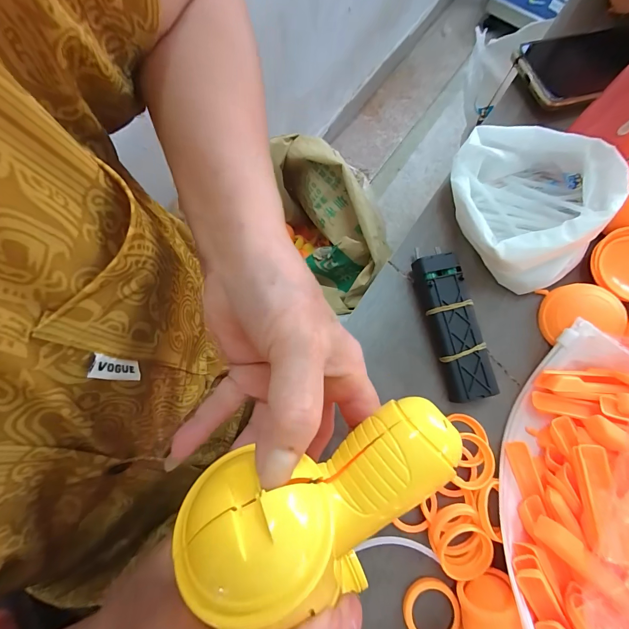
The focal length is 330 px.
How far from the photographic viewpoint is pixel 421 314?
25.7cm

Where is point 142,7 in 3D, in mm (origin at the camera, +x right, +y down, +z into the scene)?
(-80, -143, 155)

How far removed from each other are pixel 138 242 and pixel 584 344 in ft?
0.94

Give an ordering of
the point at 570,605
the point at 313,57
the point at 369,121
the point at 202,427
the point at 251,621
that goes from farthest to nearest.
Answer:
the point at 369,121 > the point at 313,57 > the point at 570,605 > the point at 202,427 > the point at 251,621

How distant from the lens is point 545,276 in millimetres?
247

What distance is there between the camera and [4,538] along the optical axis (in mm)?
154

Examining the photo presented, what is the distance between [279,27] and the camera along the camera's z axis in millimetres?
787

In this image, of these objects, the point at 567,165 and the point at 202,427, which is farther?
the point at 567,165

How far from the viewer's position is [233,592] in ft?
0.32

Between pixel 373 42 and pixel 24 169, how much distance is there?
1257 millimetres

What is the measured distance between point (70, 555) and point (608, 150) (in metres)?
0.48

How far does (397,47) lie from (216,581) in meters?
1.60

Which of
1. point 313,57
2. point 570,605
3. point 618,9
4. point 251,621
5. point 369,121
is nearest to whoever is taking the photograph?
point 251,621

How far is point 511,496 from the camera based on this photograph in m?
0.22

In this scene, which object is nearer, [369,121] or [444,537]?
[444,537]

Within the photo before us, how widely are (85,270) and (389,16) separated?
4.329 ft

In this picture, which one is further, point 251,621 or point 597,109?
point 597,109

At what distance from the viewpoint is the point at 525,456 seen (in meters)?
0.22

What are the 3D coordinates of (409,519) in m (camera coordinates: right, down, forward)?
(0.063, 0.137, 0.218)

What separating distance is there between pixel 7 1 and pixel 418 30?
167.8 cm

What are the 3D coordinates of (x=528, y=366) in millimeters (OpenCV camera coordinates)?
(162, 39, 248)

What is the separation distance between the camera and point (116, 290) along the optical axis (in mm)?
146

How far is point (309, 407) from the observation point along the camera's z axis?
0.379ft
